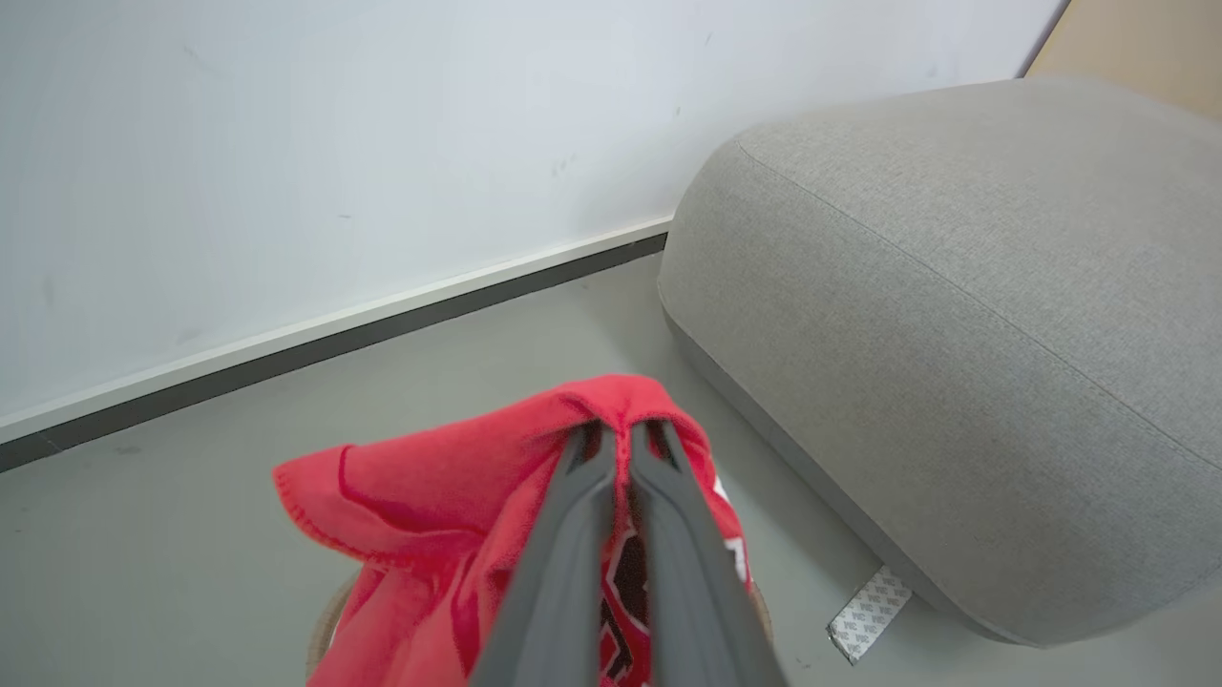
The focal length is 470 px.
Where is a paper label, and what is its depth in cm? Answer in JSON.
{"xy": [868, 612], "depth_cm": 49.9}
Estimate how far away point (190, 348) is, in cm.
52.3
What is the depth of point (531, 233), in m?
0.69
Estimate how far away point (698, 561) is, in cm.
6.2
